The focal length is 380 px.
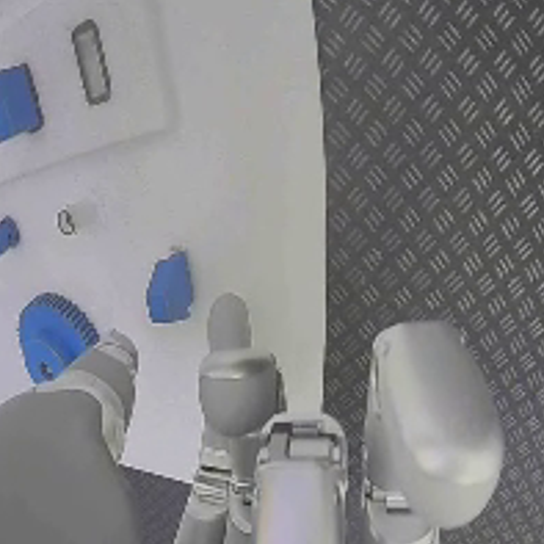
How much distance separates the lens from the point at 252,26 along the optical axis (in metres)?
0.118

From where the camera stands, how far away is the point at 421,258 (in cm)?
14.0

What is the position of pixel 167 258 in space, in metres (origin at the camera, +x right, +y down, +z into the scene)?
(-0.041, -0.005, 0.146)

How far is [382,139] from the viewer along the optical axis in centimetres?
13.0

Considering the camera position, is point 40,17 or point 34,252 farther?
point 34,252

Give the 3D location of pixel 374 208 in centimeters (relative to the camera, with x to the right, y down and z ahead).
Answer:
(3.7, -1.9, 13.8)

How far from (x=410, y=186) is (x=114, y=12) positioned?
111 millimetres

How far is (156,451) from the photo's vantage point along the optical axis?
0.674 ft

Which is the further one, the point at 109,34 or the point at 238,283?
the point at 238,283

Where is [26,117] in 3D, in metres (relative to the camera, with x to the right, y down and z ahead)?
(-0.092, -0.056, 0.126)

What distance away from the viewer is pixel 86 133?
0.440ft

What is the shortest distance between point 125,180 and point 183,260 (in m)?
0.036

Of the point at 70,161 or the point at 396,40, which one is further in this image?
the point at 70,161

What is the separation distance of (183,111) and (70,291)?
0.100 m

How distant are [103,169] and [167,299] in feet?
0.177

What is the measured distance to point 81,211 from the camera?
155mm

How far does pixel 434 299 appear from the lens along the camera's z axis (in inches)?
5.65

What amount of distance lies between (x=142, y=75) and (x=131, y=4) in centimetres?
2.1

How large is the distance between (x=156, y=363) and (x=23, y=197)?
97mm

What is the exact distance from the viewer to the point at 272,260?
5.78 inches

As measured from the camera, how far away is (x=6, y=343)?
204 millimetres
